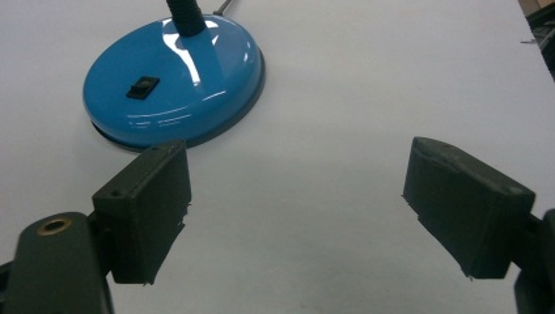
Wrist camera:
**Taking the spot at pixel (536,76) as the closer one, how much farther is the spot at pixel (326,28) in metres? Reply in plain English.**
Close to 0.059 m.

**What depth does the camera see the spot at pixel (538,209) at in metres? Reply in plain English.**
About 0.148 m.

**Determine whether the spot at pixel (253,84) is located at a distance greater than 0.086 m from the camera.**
yes

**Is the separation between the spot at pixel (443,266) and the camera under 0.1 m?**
no

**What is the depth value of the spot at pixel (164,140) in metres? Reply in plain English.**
The spot at pixel (164,140) sits about 0.188 m away.

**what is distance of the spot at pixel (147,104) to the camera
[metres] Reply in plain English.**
I'd say 0.189 m.

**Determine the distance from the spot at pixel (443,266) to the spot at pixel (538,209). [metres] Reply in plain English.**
roughly 0.063 m

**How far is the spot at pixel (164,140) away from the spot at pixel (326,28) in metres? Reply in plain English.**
Just about 0.178 m.

